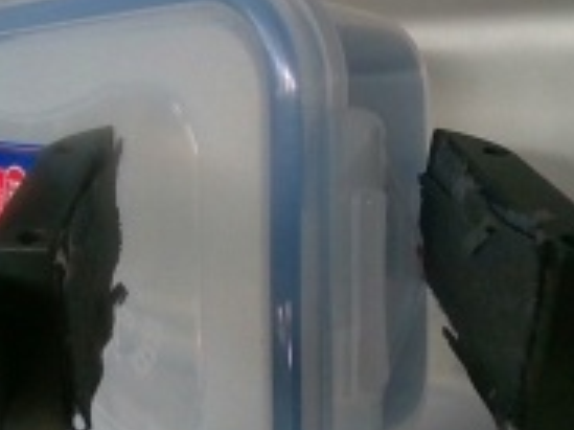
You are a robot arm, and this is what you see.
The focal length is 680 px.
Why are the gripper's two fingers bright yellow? They aren't yellow; they're black.
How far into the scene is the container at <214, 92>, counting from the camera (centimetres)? Roughly 8.0 cm from the viewpoint.
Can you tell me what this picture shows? A translucent plastic container with blue trim sits between two worn black gripper fingers, in front of a pale, blurry background.
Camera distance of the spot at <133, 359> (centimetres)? Estimated at 9.3 cm.
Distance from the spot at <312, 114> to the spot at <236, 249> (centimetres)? It comes to 1.9 cm.
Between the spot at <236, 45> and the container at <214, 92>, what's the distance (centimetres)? Approximately 0.6 cm.
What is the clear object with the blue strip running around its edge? It is a plastic storage container with a lid.
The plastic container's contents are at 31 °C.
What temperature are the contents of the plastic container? 31 °C
